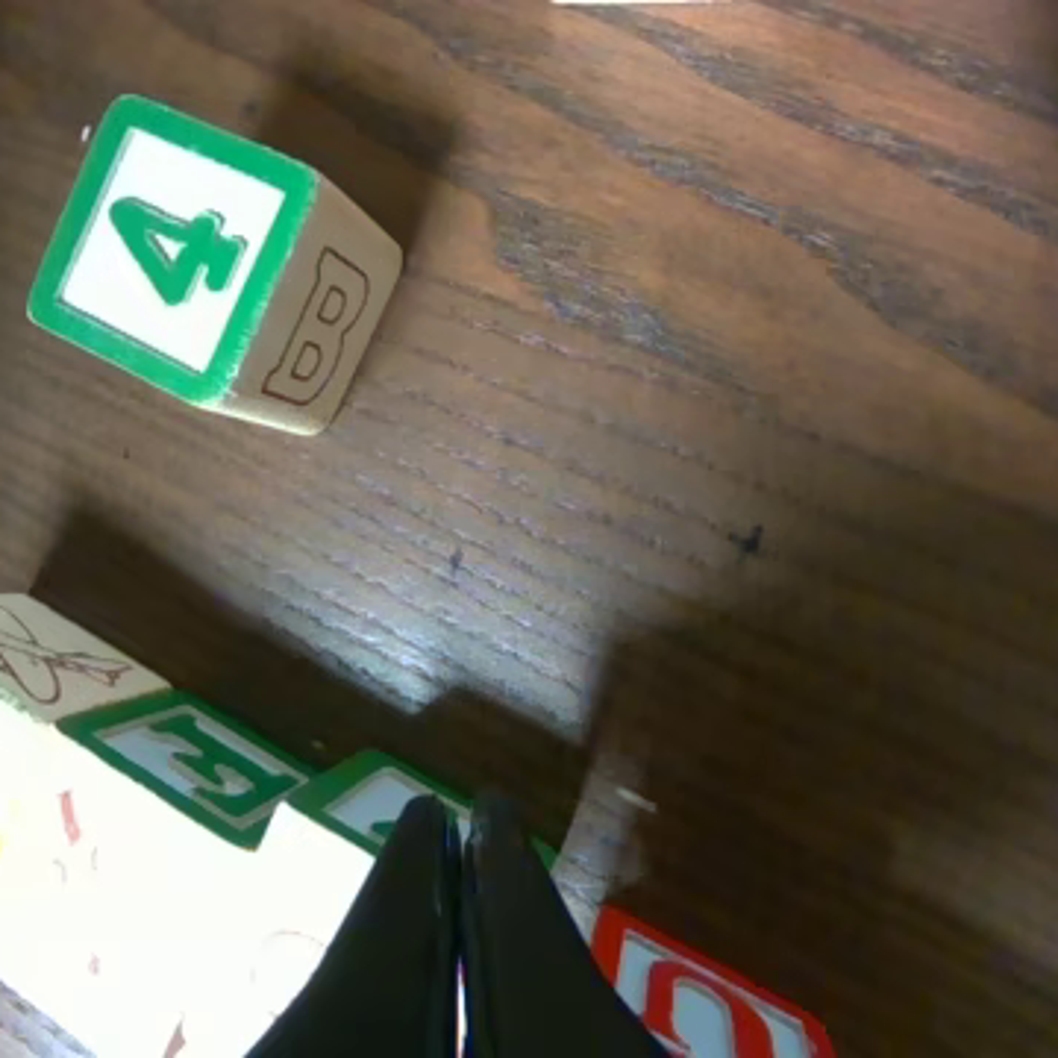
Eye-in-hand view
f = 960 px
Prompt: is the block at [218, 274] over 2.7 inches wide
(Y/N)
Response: N

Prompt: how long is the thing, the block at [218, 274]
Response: about 1.6 inches

